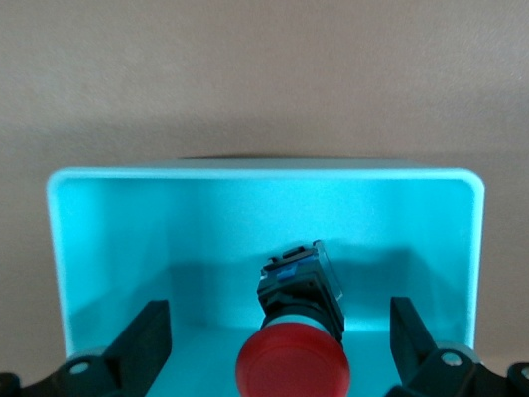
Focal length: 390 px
**Give the pixel coordinates of a red button.**
(292, 366)

**Locate a cyan tray with one point.**
(263, 208)

